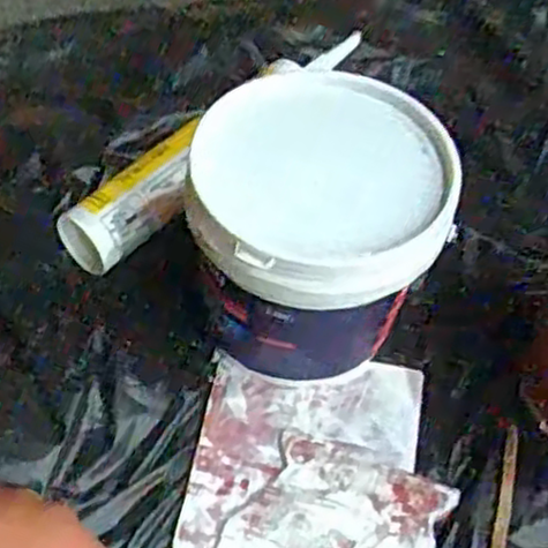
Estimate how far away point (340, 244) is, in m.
0.43
